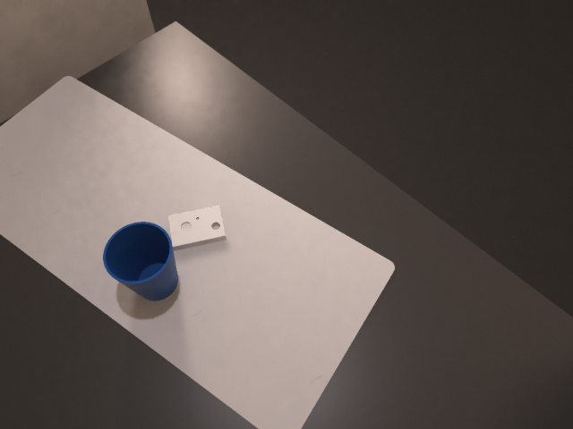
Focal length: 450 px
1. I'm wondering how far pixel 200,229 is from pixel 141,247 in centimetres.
9.1 centimetres
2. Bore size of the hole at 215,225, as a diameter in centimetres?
1.3 centimetres
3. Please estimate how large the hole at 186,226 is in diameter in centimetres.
1.6 centimetres
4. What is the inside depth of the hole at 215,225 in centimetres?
1.1 centimetres
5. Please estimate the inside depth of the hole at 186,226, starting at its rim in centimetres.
0.3 centimetres
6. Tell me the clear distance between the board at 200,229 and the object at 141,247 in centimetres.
2.0 centimetres
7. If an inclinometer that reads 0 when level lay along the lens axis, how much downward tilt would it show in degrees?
61 deg
